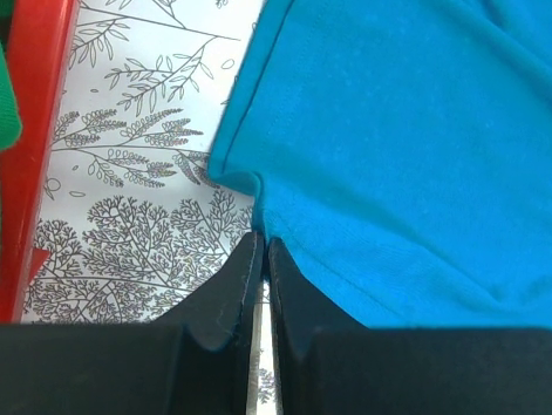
From where this photo was taken, how far away is the spot at 392,111 in cm? A rough figure will do. Return JSON.
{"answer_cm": 22}
Please report the distance between the lens and the spot at 216,266. Answer in cm. A rough figure will do. Return JSON.
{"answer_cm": 23}
What is the depth value of the spot at 209,48 in cm? A rough figure will do. Return JSON.
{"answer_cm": 20}
please estimate depth for the spot at 186,271
Answer in cm. A rough figure will do. Return JSON.
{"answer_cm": 22}
Say how far the spot at 395,215 is from the spot at 168,284. Answer in cm. A rough figure will do. Return JSON.
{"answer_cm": 12}
Estimate how far from the lens the spot at 285,203 is. Answer in cm. A rough figure will do. Return JSON.
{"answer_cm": 22}
What's the depth of the spot at 168,284 in this frame in cm? A rough figure will do. Return JSON.
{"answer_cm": 22}
I need the actual distance from the spot at 216,266 to the spot at 392,111, not the on-screen one. Answer in cm. A rough figure will do. Return JSON.
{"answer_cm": 11}
